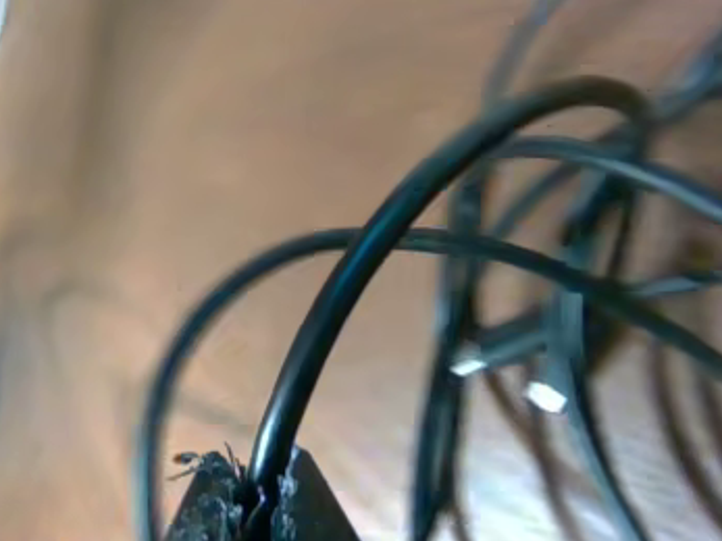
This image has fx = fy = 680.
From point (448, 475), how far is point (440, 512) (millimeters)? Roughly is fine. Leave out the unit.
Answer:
11
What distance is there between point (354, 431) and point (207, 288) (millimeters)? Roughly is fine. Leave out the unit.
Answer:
103
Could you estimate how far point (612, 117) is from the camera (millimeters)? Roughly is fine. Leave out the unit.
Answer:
199
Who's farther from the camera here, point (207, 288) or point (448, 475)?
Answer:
point (207, 288)
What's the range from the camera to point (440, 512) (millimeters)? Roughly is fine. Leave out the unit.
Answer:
203
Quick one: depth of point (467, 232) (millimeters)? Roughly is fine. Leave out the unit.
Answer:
215
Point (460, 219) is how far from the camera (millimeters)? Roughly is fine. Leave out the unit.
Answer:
218
